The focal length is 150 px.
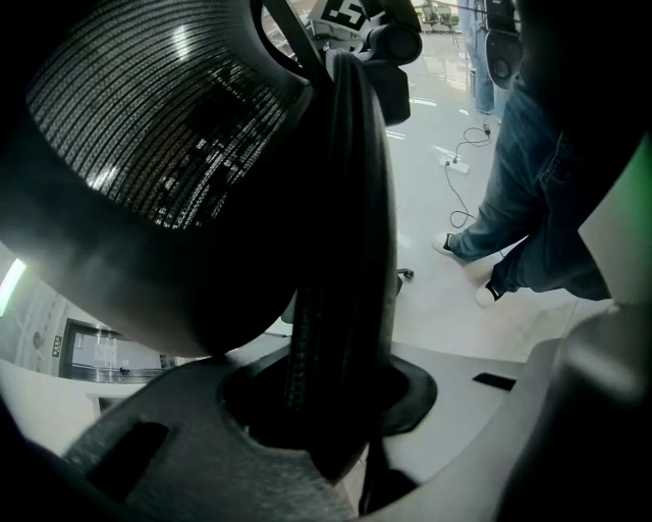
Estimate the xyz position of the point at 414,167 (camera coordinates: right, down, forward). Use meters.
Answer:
(0.711, -0.747, 1.053)

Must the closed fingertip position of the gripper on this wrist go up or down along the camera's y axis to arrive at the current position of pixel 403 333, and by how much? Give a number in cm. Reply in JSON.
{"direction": "down", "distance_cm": 40.8}

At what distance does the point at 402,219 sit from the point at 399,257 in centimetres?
28.1

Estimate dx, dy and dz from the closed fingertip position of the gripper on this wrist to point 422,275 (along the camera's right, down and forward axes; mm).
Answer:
(589, 51, 764)

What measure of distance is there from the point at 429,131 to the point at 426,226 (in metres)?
1.032

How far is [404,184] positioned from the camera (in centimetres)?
106.8

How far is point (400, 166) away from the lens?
111.2 centimetres

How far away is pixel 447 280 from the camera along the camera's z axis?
791 mm

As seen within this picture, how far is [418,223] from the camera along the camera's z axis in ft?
3.148

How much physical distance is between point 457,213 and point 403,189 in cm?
43.7

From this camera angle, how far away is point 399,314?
88.2 centimetres

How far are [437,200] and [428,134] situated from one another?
0.767 m

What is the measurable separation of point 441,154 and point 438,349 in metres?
1.443

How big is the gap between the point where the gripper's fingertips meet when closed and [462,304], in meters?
1.015

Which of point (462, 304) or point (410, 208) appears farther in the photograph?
point (410, 208)

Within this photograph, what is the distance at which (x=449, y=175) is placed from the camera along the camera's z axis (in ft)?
2.939

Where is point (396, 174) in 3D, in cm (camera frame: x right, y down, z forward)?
(57.6, -69.6, 111.7)

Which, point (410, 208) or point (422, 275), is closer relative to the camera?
point (422, 275)

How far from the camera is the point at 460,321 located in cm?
69.4

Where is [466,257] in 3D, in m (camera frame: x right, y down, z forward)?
(0.798, -0.010, 0.708)

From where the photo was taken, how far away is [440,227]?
0.878 metres

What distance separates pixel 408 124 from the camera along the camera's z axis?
115.9 centimetres

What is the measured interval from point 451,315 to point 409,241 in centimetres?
54.2

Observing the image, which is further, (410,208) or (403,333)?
(410,208)
